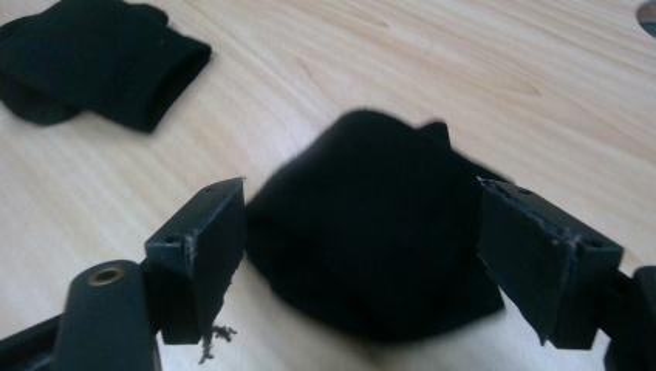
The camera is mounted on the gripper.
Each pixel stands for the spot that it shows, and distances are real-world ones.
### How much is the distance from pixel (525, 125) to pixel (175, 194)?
17.9 cm

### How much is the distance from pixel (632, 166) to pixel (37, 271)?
27.7 cm

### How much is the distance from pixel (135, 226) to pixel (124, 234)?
0.6 cm

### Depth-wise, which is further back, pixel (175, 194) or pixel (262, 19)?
pixel (262, 19)

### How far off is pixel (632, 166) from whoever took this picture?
15.6 cm

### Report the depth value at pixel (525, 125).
17.1 cm

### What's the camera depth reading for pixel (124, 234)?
15.6 cm

